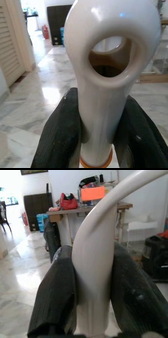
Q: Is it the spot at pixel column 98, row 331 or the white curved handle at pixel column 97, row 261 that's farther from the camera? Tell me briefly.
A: The spot at pixel column 98, row 331 is further.
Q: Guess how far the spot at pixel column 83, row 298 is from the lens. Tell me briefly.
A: The camera is 7.6 centimeters from the spot at pixel column 83, row 298.
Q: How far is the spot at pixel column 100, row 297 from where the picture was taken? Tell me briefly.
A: Approximately 7.5 centimeters.
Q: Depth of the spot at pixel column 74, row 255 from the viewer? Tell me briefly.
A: The camera is 6.7 centimeters from the spot at pixel column 74, row 255.
